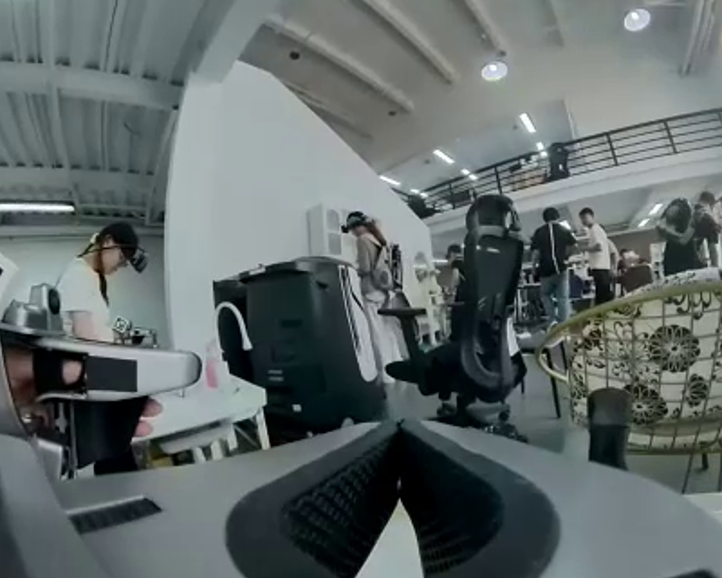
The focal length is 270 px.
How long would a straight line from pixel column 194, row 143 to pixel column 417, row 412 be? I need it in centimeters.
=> 214.5
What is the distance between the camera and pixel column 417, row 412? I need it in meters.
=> 1.607
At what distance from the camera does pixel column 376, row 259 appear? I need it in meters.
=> 2.245
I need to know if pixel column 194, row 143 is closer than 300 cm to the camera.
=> yes
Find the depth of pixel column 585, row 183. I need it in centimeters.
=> 376.1
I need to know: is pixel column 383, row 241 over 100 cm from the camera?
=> yes
